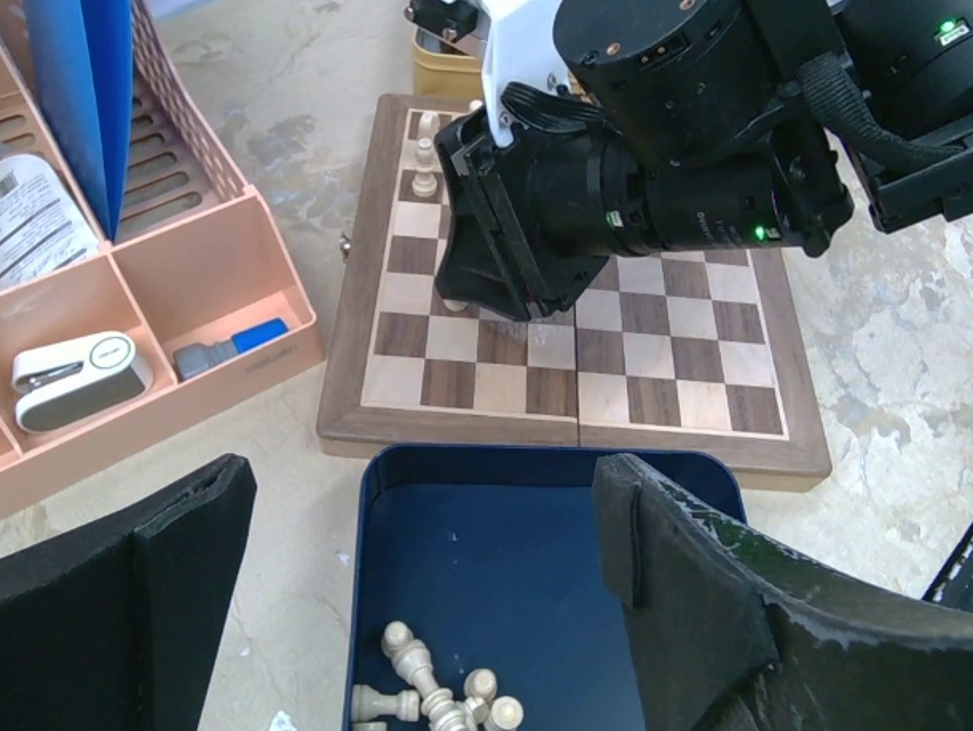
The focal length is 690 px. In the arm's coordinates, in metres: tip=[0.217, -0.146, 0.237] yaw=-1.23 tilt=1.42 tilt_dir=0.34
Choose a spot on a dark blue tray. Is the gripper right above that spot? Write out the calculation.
Dark blue tray: pixel (479, 538)
Where the gripper would land: (428, 654)
Gap right in the picture ≈ 0.025 m
Gap up in the picture ≈ 0.061 m
Picture right, in the arm's axes = (cos(yaw), sin(yaw)) = (cos(-1.23), sin(-1.23)) = (0.334, -0.942)
Picture up, in the arm's axes = (-sin(yaw), cos(yaw)) = (0.942, 0.334)
Move = gap right × picture right + gap up × picture up = 0.025 × (0.334, -0.942) + 0.061 × (0.942, 0.334) = (0.066, -0.003) m
Goal = tip + move = (0.217, -0.146) + (0.066, -0.003) = (0.283, -0.149) m
Length of the move = √(0.066² + (-0.003)²) = 0.066 m
Lined up (within 0.02 m)? 0.066 ≥ 0.02, so no
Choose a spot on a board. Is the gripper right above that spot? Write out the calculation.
Board: pixel (667, 367)
Where the gripper would land: (428, 654)
Gap right in the picture ≈ 0.136 m
Gap up in the picture ≈ 0.158 m
Picture right, in the arm's axes = (cos(yaw), sin(yaw)) = (cos(-1.23), sin(-1.23)) = (0.334, -0.942)
Picture up, in the arm's axes = (-sin(yaw), cos(yaw)) = (0.942, 0.334)
Move = gap right × picture right + gap up × picture up = 0.136 × (0.334, -0.942) + 0.158 × (0.942, 0.334) = (0.194, -0.075) m
Goal = tip + move = (0.217, -0.146) + (0.194, -0.075) = (0.411, -0.221) m
Length of the move = √(0.194² + (-0.075)²) = 0.208 m
Lined up (within 0.02 m)? 0.208 ≥ 0.02, so no
